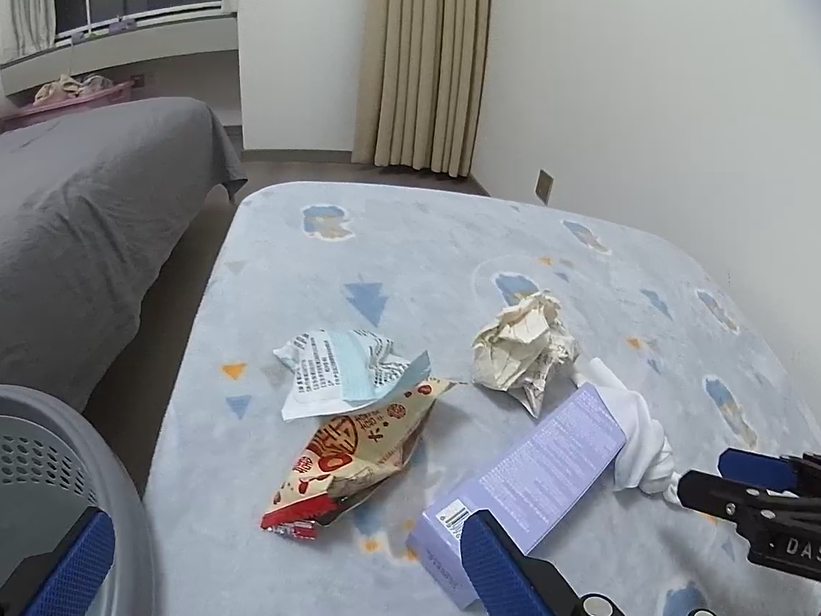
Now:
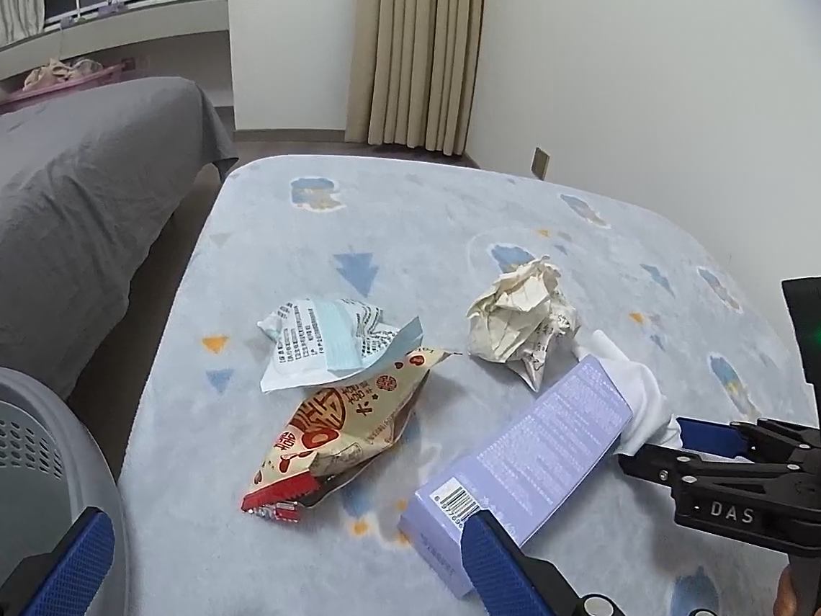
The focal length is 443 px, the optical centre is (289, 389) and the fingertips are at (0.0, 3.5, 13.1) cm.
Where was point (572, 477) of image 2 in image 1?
[567, 498]
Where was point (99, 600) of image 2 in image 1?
[127, 609]
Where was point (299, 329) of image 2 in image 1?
[316, 360]
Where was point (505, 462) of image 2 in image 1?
[504, 484]
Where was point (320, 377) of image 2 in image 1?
[336, 406]
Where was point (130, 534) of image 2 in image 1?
[156, 549]
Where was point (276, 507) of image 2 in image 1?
[294, 525]
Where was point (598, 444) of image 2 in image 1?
[592, 466]
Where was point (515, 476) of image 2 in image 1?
[513, 497]
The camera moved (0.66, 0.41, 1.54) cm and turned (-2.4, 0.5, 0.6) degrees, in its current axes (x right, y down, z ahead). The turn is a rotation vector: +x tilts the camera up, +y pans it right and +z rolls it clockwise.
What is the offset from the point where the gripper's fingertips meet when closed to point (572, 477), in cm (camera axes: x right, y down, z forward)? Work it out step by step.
In image 1: (567, 498)
Lens distortion: too large to triangulate
Depth ≈ 16.1 cm
Right of the camera ≈ 12.3 cm
Down from the camera ≈ 3.8 cm
From the fingertips = (right, down, depth) − fingertips = (12.3, 3.8, 16.1) − (0.0, 3.5, 13.1) = (12.3, 0.3, 3.0) cm
Between the fingers? no
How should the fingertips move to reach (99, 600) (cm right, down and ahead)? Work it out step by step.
In image 1: (127, 609)
Lens distortion: too large to triangulate
Depth ≈ 14.1 cm
Right of the camera ≈ -7.1 cm
Down from the camera ≈ 7.9 cm
From the fingertips = (right, down, depth) − fingertips = (-7.1, 7.9, 14.1) − (0.0, 3.5, 13.1) = (-7.1, 4.4, 1.0) cm
Between the fingers? no
